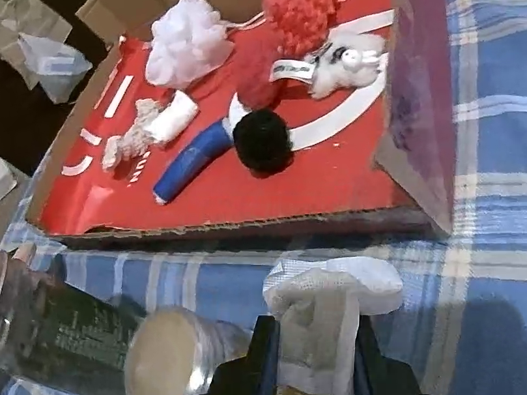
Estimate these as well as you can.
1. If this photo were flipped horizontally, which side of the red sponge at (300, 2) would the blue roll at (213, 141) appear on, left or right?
right
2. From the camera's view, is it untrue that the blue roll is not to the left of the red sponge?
yes
